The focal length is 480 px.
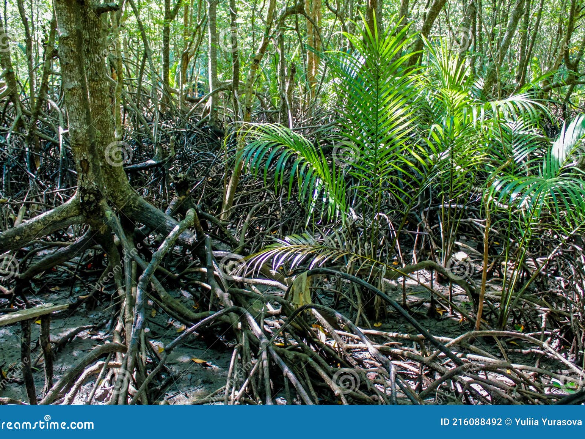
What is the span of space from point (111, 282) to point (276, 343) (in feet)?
3.82

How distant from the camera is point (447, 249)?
2.73m

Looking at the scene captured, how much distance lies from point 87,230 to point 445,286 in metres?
2.11

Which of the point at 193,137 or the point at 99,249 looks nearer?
the point at 99,249

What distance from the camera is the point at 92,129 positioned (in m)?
2.27

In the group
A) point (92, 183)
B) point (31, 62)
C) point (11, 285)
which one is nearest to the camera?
point (92, 183)

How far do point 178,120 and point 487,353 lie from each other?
13.4 feet

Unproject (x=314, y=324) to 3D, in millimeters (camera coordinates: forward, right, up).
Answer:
(2206, 100, -489)

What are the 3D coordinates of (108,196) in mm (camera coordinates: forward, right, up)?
(2420, -939, 116)

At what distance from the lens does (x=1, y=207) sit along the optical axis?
3.08 metres

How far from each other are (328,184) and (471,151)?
67 cm

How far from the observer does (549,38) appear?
47.3 ft

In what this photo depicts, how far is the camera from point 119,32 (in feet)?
14.1

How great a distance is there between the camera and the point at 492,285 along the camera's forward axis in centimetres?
290

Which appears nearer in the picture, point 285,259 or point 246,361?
point 246,361

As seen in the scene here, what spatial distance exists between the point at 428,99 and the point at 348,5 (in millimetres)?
4280

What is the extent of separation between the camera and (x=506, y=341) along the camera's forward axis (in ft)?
7.80

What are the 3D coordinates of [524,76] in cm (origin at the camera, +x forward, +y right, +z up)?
(492, 240, 148)

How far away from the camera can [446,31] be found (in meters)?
11.4

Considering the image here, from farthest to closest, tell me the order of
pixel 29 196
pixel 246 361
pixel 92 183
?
pixel 29 196, pixel 92 183, pixel 246 361

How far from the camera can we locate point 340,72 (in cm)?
216

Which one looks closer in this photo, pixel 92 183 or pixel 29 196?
pixel 92 183

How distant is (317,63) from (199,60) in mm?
8793
